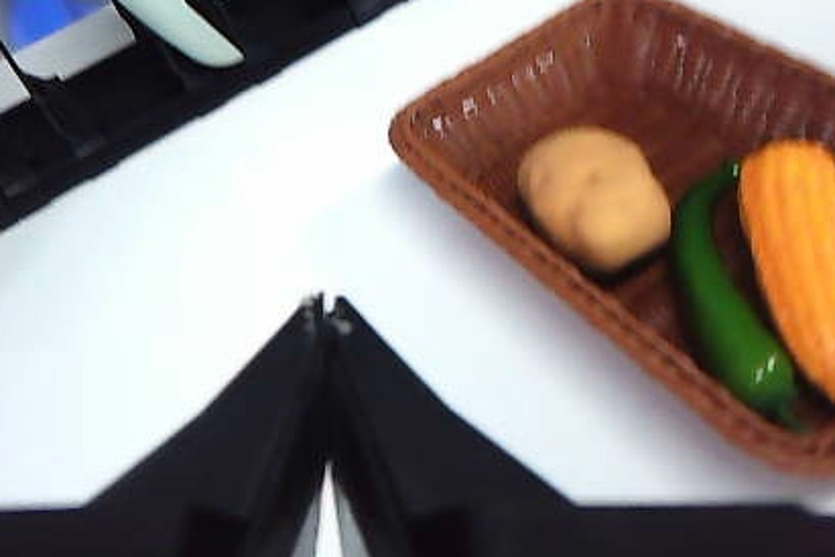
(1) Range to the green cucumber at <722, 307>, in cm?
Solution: It's roughly 41.0 centimetres from the lens.
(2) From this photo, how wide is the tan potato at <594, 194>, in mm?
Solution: Close to 63 millimetres.
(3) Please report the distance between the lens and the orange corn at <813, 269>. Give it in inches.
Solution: Around 15.7 inches.
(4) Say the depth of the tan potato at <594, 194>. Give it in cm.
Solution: Approximately 44.3 centimetres.
